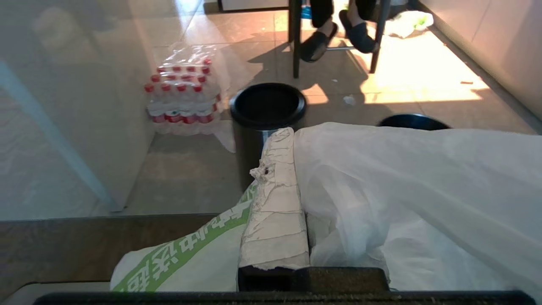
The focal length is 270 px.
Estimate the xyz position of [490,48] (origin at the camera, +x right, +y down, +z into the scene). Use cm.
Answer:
(104.5, -50.8, 129.6)

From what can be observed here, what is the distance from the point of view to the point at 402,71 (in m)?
1.394

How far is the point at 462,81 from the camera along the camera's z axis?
131.9 centimetres

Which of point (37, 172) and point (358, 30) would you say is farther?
point (358, 30)

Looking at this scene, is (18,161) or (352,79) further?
(352,79)

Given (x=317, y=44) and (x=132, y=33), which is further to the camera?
(x=317, y=44)

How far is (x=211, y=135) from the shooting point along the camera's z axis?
1116 millimetres

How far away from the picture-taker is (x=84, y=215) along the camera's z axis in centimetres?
88.5

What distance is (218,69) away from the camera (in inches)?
46.22

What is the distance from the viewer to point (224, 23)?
6.367ft

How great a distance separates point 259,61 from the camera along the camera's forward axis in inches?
60.43

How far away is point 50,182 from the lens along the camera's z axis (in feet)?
3.234

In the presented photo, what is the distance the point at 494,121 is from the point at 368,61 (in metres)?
0.648

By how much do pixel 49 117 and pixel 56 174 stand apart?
1.734 ft

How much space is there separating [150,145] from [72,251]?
1.434 feet

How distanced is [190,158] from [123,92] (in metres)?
0.315

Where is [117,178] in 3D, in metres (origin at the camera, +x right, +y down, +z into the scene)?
(-0.485, 0.076, 0.856)
